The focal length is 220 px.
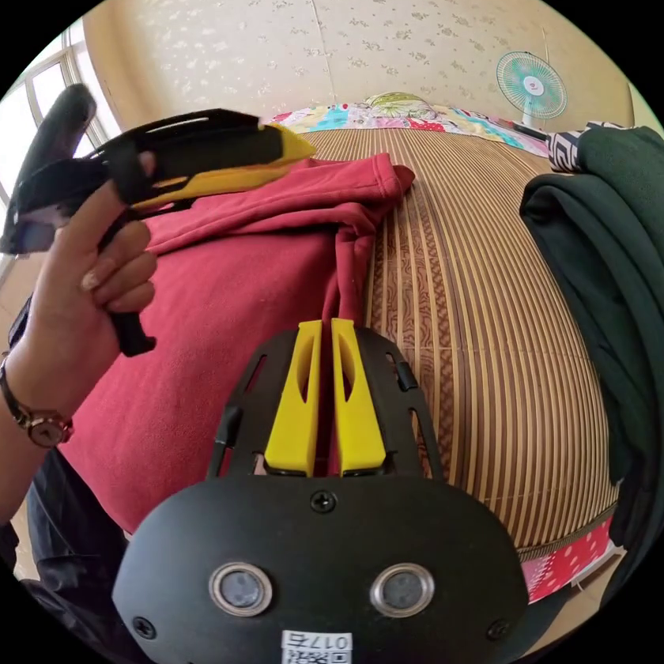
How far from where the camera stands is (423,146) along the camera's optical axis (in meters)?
0.384

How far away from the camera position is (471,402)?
127 mm

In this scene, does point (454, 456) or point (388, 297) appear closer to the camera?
point (454, 456)

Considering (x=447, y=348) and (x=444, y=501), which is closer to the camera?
(x=444, y=501)

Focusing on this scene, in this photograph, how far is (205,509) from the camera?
0.039 metres

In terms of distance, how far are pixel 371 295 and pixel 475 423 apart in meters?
0.124

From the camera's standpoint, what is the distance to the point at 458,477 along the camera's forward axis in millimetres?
105

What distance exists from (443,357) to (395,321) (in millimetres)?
45

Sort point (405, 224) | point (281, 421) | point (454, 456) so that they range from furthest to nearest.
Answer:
point (405, 224), point (454, 456), point (281, 421)

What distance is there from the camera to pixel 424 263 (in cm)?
19.5

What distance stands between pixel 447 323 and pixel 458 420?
7.2cm

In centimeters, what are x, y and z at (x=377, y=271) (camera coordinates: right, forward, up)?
(4.1, 19.5, 5.4)

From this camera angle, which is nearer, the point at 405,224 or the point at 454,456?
the point at 454,456

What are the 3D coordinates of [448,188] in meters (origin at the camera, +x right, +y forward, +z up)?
(0.178, 0.268, 0.214)

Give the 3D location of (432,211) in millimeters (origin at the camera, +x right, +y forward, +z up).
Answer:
(128, 239, 150)

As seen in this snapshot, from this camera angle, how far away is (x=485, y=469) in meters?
0.103

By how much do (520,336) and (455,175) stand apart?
316 mm

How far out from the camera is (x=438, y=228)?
22.0 cm

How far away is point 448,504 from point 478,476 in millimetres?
95

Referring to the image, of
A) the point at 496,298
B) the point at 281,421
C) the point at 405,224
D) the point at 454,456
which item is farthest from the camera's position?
the point at 405,224

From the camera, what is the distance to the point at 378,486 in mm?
48

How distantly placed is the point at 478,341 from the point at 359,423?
0.426 ft

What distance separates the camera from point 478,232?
0.210m
